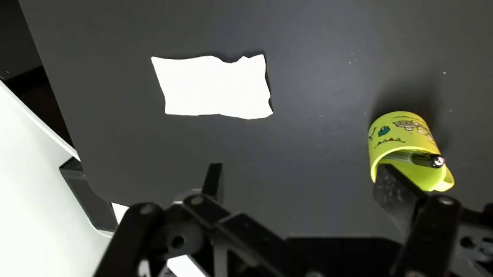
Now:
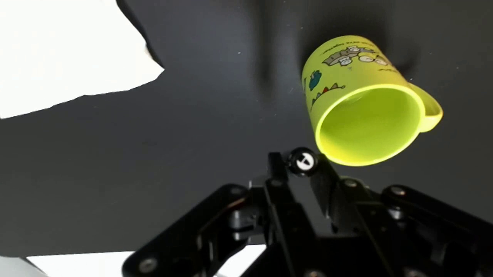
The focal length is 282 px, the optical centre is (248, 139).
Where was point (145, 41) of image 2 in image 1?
[269, 96]
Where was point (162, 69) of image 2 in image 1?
[272, 112]
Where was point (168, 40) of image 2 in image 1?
[282, 98]
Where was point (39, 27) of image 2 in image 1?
[214, 73]
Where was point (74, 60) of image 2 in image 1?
[224, 94]
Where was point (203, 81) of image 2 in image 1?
[294, 125]
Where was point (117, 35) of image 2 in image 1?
[255, 88]
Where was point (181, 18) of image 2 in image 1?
[296, 88]
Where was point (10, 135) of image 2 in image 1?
[161, 124]
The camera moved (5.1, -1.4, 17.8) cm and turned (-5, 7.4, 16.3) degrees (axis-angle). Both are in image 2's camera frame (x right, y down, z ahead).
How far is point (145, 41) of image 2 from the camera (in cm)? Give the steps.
Match in image 1: (269, 96)
Lens distortion: small
With the camera's turn undone = (269, 96) rotated by (5, -7.4, -16.3) degrees = (216, 72)
Disparity in x = 216 - 145 = 71 px
Pixels from centre = 216 - 248 = -32 px
Depth = (focal length × move right - pixels from centre × move ahead) / disparity = (282 × 5.1 - (-32) × 17.8) / 71 = (1438.2 - (-569.6)) / 71 = 2007.8 / 71 = 28.3 cm
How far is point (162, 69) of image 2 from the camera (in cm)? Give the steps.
Match in image 1: (272, 112)
Lens distortion: small
With the camera's turn undone = (272, 112) rotated by (5, -7.4, -16.3) degrees = (224, 87)
Disparity in x = 224 - 162 = 62 px
Pixels from centre = 224 - 248 = -24 px
Depth = (focal length × move right - pixels from centre × move ahead) / disparity = (282 × 5.1 - (-24) × 17.8) / 62 = (1438.2 - (-427.2)) / 62 = 1865.4 / 62 = 30.1 cm
